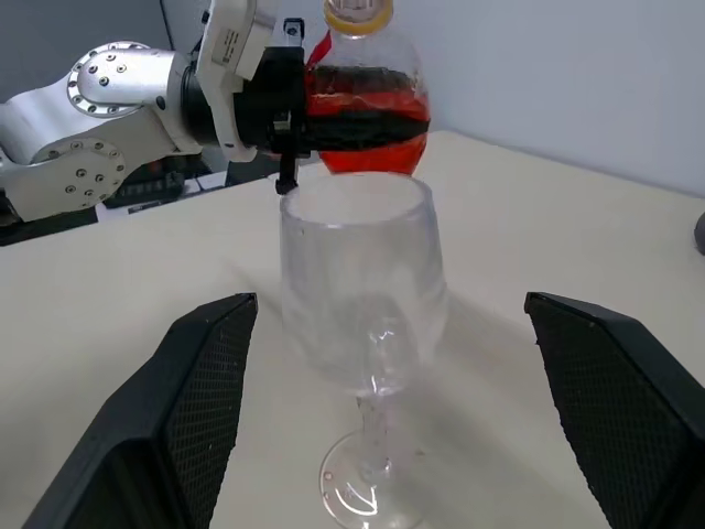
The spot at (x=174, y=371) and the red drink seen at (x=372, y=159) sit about 22.1 cm from each other.
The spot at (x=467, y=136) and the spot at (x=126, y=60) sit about 72.5 cm from each other.
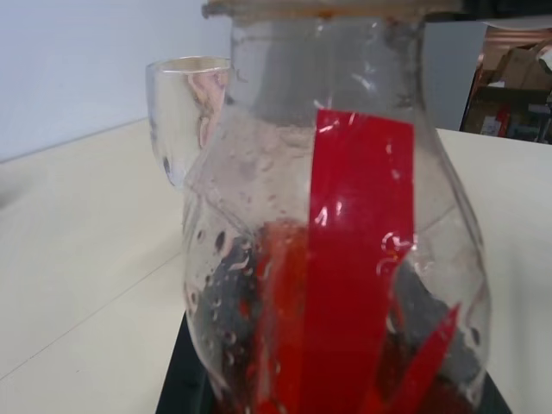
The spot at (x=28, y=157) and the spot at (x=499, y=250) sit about 70.1 cm from each other.
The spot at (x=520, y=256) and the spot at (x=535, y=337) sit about 9.8 cm from each other.
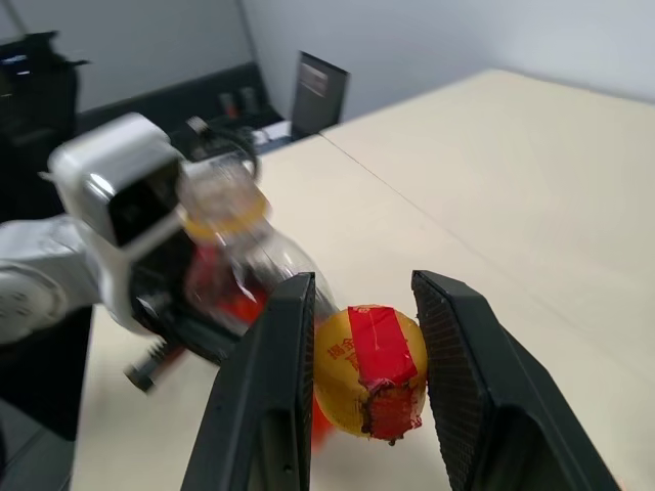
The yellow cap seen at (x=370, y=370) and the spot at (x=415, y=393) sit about 1.0 cm from each other.
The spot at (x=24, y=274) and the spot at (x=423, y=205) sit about 40.0 cm from each other.
